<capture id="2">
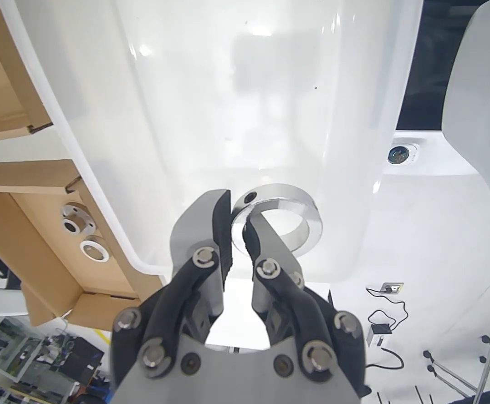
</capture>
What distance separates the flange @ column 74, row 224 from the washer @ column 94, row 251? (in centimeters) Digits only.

7.9

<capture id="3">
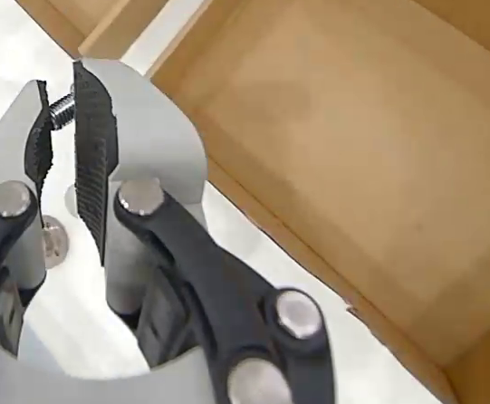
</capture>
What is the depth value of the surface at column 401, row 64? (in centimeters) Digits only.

37.3

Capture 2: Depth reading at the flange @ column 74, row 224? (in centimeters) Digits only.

28.7

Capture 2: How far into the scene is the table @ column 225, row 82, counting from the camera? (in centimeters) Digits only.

19.3

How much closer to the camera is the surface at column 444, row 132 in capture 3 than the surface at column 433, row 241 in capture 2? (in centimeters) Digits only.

66.1

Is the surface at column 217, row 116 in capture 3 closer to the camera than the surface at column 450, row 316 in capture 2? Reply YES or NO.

YES

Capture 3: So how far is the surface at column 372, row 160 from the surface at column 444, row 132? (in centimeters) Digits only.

5.6

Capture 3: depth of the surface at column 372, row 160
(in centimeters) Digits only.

39.1

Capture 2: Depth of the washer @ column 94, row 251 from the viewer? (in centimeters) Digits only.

34.6

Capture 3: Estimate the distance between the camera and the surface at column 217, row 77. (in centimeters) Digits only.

39.3

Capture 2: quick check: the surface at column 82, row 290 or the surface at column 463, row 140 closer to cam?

surface at column 463, row 140

